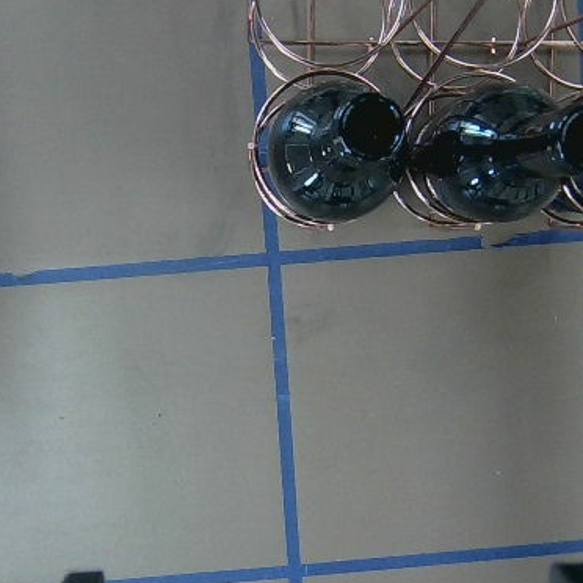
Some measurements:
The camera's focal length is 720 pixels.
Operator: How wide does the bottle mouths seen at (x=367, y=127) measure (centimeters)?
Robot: 2.6 centimeters
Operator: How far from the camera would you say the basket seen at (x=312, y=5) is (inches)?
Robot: 20.1 inches
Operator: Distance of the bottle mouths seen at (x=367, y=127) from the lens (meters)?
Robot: 0.328 meters
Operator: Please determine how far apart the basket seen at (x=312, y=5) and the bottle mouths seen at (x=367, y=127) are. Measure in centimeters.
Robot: 22.6 centimeters
